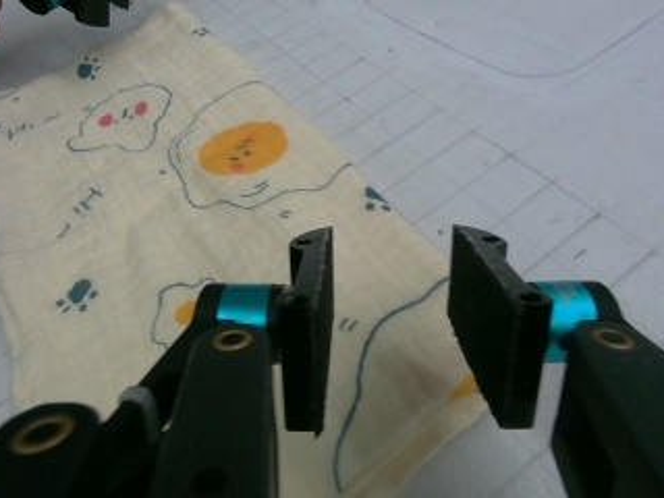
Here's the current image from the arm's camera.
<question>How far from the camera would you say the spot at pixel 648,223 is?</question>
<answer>About 140 millimetres.</answer>
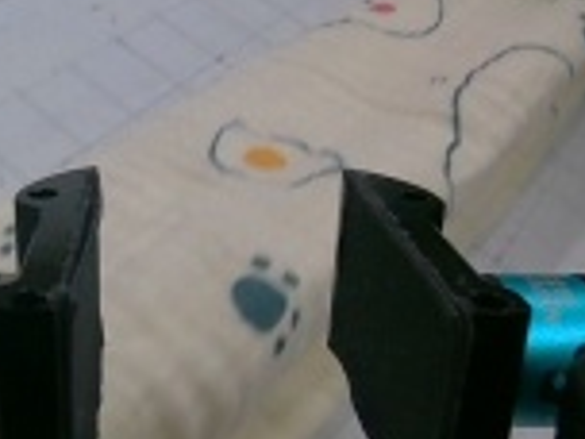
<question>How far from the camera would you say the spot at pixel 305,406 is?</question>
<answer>About 177 millimetres.</answer>
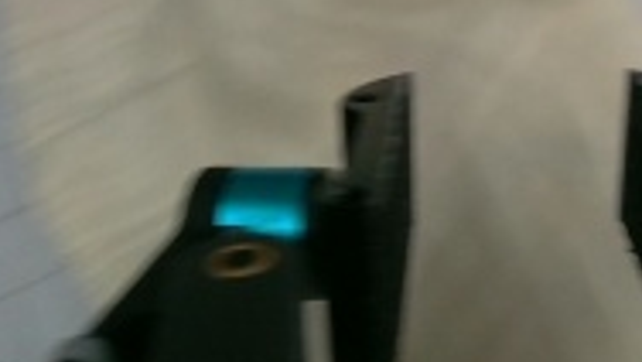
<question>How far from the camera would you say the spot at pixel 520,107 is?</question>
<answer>About 159 millimetres.</answer>
